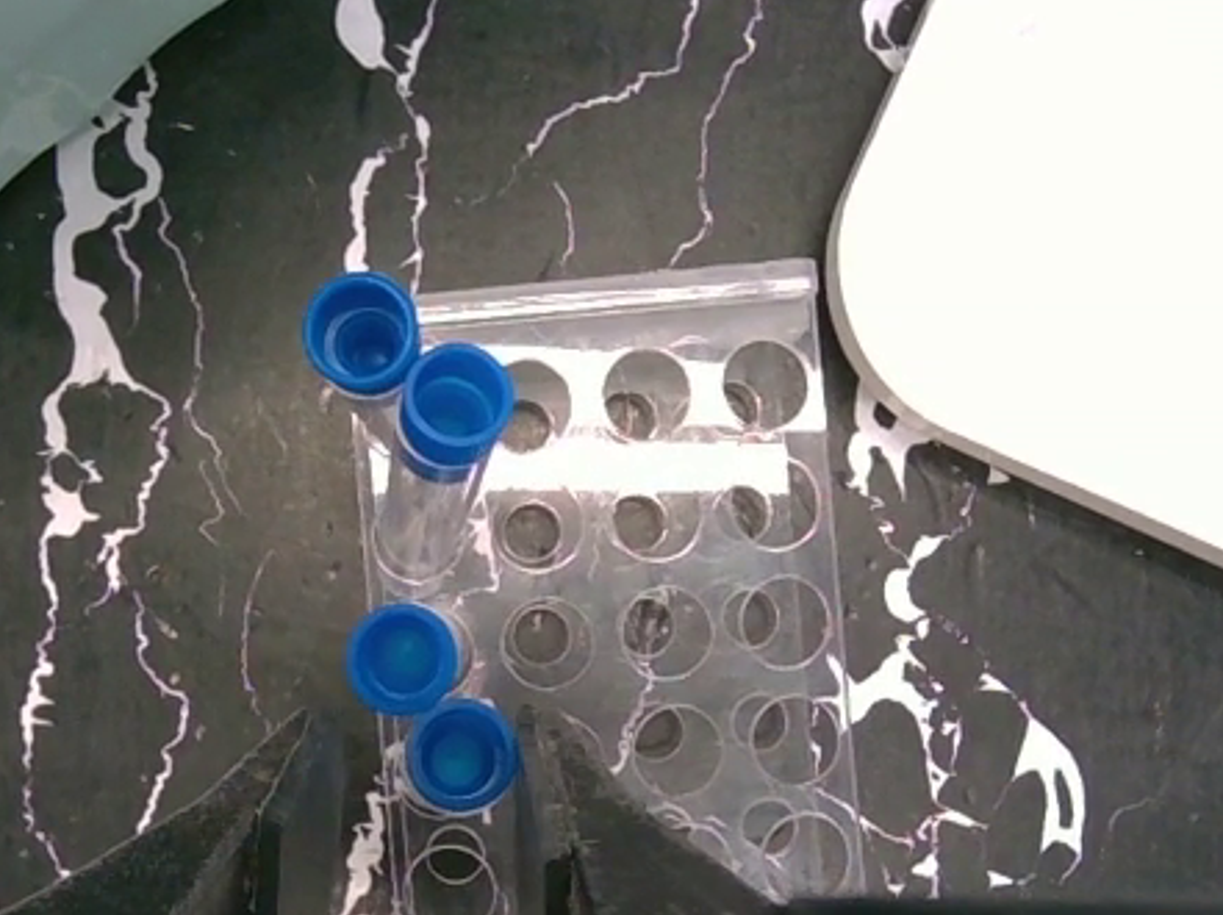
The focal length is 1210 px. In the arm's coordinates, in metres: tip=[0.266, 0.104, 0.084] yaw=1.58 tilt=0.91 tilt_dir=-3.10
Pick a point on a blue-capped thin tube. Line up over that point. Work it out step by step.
Blue-capped thin tube: pixel (458, 386)
Where the gripper would land: (418, 736)
Offset right in the picture ≈ 0.006 m
Offset up in the picture ≈ 0.042 m
Picture right, in the arm's axes = (cos(yaw), sin(yaw)) = (cos(1.58), sin(1.58)) = (-0.009, 1.000)
Picture up, in the arm's axes = (-sin(yaw), cos(yaw)) = (-1.000, -0.009)
Move = offset right × picture right + offset up × picture up = 0.006 × (-0.009, 1.000) + 0.042 × (-1.000, -0.009) = (-0.042, 0.006) m
Target = tip + move = (0.266, 0.104) + (-0.042, 0.006) = (0.224, 0.110) m
Distance to move = √((-0.042)² + 0.006²) = 0.042 m
Lined up to begin with (within 0.02 m)? 0.042 ≥ 0.02, so no
